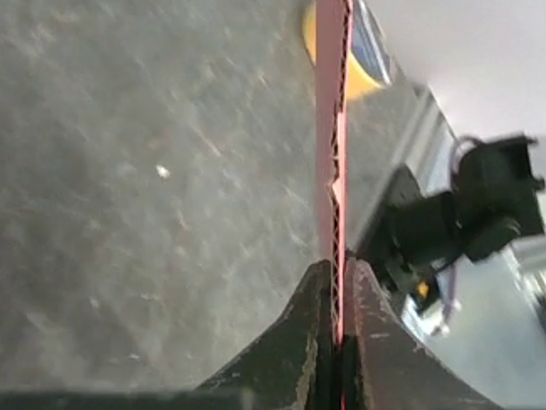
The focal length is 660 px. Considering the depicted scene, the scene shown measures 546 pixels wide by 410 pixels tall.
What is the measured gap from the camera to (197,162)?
1.419 feet

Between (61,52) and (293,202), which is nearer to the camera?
(61,52)

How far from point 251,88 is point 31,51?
7.50 inches

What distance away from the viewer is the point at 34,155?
336 millimetres

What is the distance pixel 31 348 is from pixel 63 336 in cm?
1.7

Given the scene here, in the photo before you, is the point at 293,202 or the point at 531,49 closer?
the point at 293,202

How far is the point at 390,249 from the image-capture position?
0.588m

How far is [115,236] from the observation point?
1.180ft

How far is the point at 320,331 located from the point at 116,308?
261 mm

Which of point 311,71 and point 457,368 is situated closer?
point 311,71

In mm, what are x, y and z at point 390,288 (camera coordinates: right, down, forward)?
(102, 72, 565)

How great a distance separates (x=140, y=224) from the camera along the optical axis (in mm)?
376

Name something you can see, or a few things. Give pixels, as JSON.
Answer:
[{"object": "card", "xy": [335, 116]}]

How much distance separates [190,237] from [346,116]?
0.277 meters

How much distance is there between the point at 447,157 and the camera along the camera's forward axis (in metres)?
0.826

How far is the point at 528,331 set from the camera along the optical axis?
2.851 feet

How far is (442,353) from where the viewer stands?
0.630 m

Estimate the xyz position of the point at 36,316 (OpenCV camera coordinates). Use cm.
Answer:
(-10.5, 5.0, 30.9)
